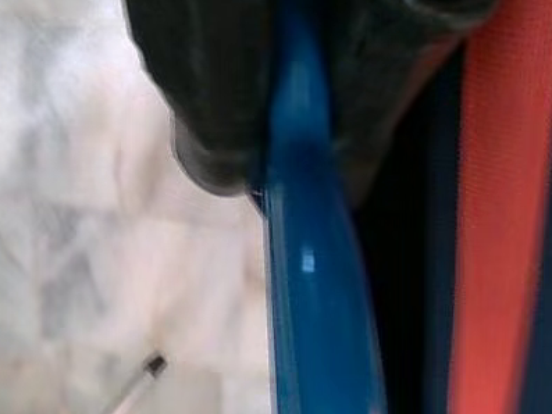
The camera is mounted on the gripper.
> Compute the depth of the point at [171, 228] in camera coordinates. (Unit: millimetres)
Somewhere near 862 millimetres.
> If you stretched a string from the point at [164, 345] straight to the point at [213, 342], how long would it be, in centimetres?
It comes to 8.6 centimetres.
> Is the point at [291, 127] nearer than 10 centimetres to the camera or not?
Yep.
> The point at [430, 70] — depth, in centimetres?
Depth: 6.5 centimetres.
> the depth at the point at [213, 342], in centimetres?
Depth: 91.4 centimetres.
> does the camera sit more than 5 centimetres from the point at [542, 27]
Yep.
